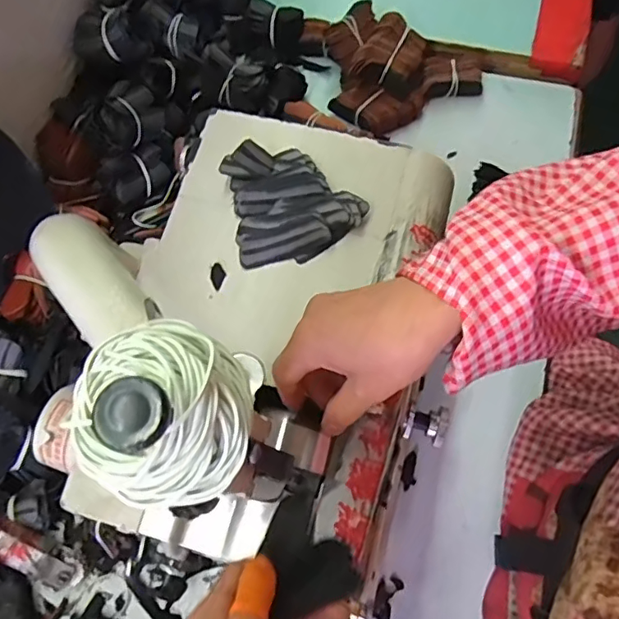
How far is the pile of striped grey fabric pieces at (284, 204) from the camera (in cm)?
42.6
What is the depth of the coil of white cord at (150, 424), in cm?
20.3
